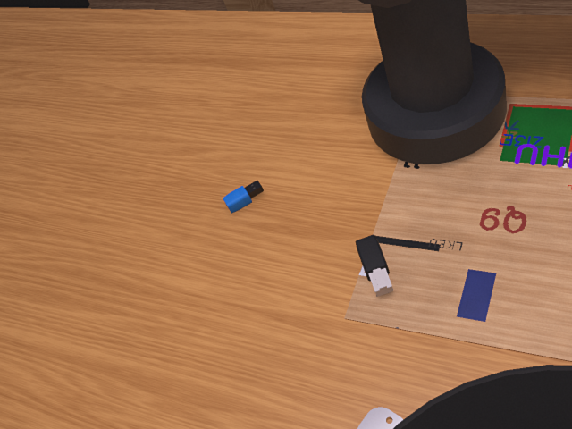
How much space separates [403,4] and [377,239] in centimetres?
15.2

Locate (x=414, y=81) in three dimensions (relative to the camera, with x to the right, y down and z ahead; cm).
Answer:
(8.7, -9.0, 49.0)

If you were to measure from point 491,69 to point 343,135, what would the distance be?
0.121 meters

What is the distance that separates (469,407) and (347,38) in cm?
36.8

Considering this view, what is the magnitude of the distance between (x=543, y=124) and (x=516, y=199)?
0.230 ft

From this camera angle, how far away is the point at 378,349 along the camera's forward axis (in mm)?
451

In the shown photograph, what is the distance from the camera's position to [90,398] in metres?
0.488

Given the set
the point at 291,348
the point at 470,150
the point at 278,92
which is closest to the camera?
the point at 291,348

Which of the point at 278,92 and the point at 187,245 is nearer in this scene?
the point at 187,245

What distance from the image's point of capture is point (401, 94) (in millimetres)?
508

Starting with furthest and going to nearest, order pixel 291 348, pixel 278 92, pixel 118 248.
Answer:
pixel 278 92, pixel 118 248, pixel 291 348

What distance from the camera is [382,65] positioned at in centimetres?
55.3

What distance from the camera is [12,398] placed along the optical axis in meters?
0.506

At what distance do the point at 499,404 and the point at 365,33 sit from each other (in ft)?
1.208

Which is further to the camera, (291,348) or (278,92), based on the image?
(278,92)

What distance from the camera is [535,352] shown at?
0.421 metres

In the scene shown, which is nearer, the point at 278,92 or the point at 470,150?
the point at 470,150

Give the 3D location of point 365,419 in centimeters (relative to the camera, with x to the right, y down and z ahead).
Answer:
(4.6, 12.0, 42.3)

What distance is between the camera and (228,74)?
0.656m

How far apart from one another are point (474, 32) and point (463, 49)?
13.1 centimetres

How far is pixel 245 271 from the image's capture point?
0.517 m

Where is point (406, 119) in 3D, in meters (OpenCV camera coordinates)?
(0.085, -0.067, 0.512)

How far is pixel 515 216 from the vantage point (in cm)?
48.0
